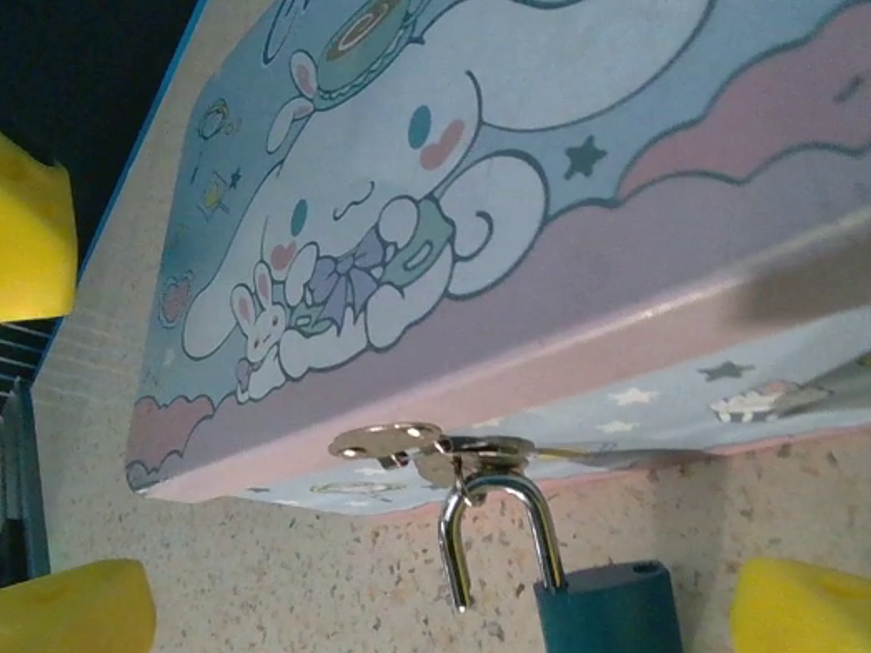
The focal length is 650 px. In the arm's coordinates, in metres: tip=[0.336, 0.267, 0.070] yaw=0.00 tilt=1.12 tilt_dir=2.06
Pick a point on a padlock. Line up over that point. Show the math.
Padlock: pixel (612, 642)
Where the gripper would land: (580, 606)
Error right in the picture ≈ 0.003 m
Error up in the picture ≈ -0.006 m
Picture right, in the arm's axes = (cos(yaw), sin(yaw)) = (cos(0.00), sin(0.00)) = (1.000, 0.000)
Picture up, in the arm's axes = (-sin(yaw), cos(yaw)) = (0.000, 1.000)
Move = error right × picture right + error up × picture up = 0.003 × (1.000, 0.000) + (-0.006) × (0.000, 1.000) = (0.003, -0.006) m
Target = tip + move = (0.336, 0.267) + (0.003, -0.006) = (0.339, 0.261) m
Distance to move = √(0.003² + (-0.006)²) = 0.007 m
Already lined up (within 0.02 m)? 0.007 < 0.02, so yes
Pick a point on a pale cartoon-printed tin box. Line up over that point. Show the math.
Pale cartoon-printed tin box: pixel (560, 162)
Where the gripper would land: (580, 606)
Error right in the picture ≈ 0.037 m (as if seen from straight overhead; perspective puts the point's pixel left of the landing spot)
Error up in the picture ≈ 0.046 m
Picture right, in the arm's axes = (cos(yaw), sin(yaw)) = (cos(0.00), sin(0.00)) = (1.000, 0.000)
Picture up, in the arm's axes = (-sin(yaw), cos(yaw)) = (0.000, 1.000)
Move = error right × picture right + error up × picture up = 0.037 × (1.000, 0.000) + 0.046 × (0.000, 1.000) = (0.037, 0.046) m
Target = tip + move = (0.336, 0.267) + (0.037, 0.046) = (0.373, 0.313) m
Distance to move = √(0.037² + 0.046²) = 0.059 m
Already lined up (within 0.02 m)? 0.059 ≥ 0.02, so no
